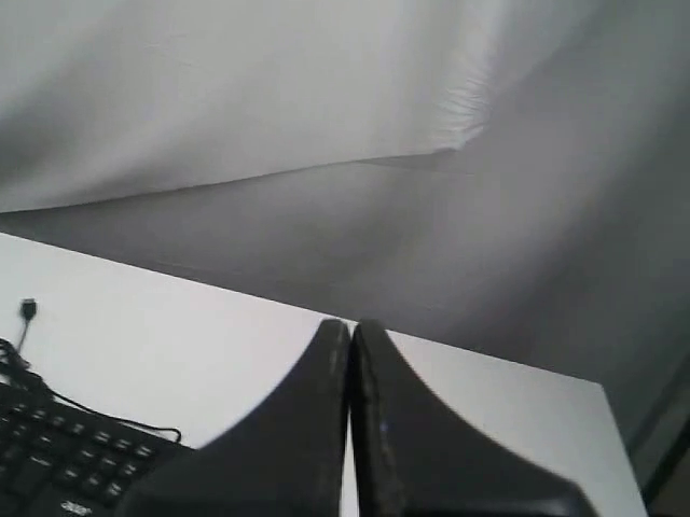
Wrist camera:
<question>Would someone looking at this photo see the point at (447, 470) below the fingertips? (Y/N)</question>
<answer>Y.</answer>
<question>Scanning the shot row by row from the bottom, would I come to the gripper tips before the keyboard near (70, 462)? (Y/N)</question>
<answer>N.</answer>
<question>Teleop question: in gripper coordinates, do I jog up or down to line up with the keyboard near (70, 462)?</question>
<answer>Down.</answer>
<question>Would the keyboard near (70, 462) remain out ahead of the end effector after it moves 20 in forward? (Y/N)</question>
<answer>N.</answer>
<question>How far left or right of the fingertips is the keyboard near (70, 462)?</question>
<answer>8.4 in to the left.</answer>
